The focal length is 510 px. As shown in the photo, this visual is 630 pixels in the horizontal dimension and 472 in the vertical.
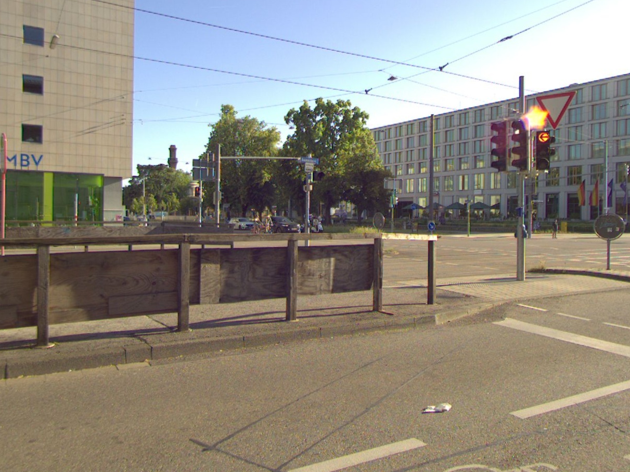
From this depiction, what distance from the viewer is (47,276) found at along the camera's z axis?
4984 millimetres

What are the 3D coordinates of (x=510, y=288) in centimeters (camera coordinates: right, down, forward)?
(368, 95, 996)

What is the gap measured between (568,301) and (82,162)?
35.2m

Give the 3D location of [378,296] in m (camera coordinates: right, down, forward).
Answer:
(1.02, 0.94, 8.49)

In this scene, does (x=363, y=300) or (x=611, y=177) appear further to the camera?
(x=611, y=177)

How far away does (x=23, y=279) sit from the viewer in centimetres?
487

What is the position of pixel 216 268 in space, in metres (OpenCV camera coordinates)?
(-1.16, 0.36, 6.00)

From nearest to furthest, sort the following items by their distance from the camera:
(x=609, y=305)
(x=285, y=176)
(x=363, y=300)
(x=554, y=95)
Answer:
(x=363, y=300), (x=609, y=305), (x=554, y=95), (x=285, y=176)

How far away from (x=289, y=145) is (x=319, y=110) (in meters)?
6.03

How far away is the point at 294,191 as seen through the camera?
71.4 meters

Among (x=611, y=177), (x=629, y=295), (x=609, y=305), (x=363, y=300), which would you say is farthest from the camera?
(x=611, y=177)

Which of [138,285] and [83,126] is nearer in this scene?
[138,285]

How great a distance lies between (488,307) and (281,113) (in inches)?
2412

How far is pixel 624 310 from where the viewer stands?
27.4 ft

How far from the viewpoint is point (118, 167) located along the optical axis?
37.8 metres

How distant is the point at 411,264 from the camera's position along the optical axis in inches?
591

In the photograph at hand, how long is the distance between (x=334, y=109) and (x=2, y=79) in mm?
41050

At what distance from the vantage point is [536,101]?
11.3 m

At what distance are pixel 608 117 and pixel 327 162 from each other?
48.6 meters

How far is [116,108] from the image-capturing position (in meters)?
37.5

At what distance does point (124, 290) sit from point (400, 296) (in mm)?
4749

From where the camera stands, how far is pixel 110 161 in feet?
123

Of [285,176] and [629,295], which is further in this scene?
[285,176]
